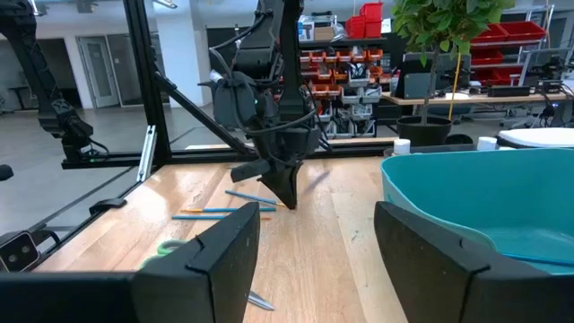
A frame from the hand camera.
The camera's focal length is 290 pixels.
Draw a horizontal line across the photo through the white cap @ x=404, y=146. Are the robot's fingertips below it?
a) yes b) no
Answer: a
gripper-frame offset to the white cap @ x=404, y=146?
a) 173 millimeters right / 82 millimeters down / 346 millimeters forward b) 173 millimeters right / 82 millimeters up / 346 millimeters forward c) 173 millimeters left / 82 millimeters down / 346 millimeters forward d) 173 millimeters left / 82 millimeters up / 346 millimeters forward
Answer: a
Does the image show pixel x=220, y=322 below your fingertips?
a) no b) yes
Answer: b
